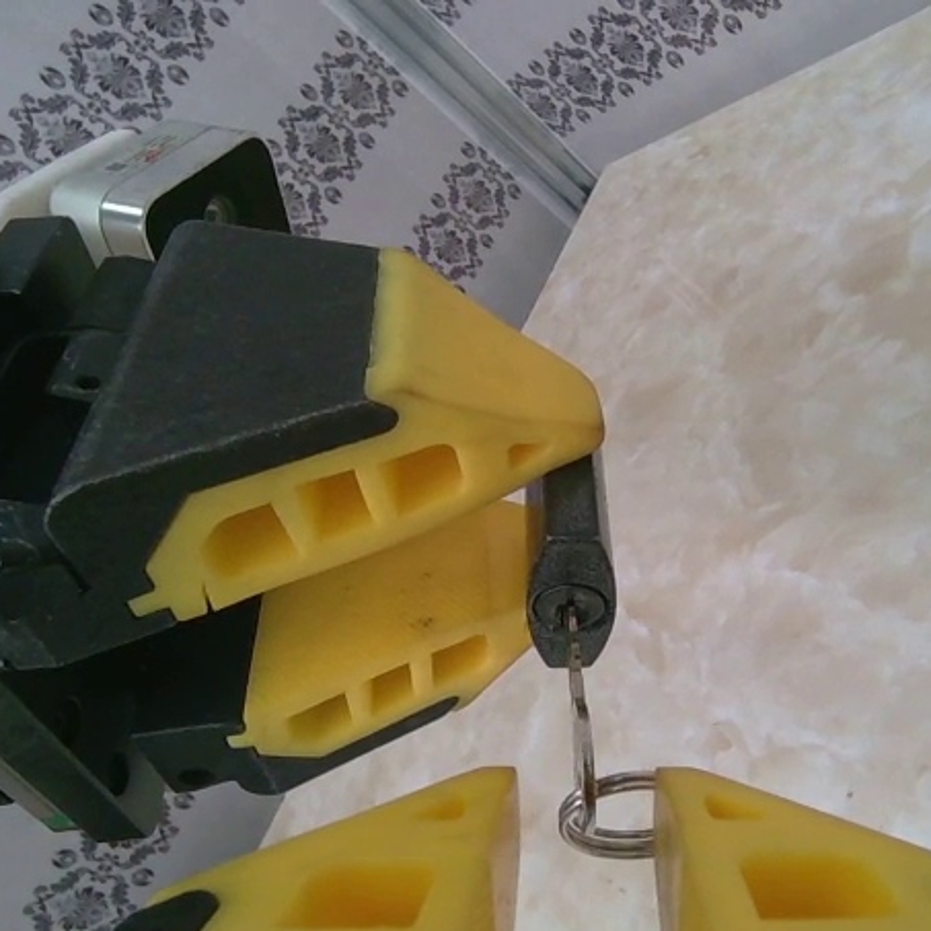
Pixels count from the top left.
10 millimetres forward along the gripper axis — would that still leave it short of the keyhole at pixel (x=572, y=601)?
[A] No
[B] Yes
B
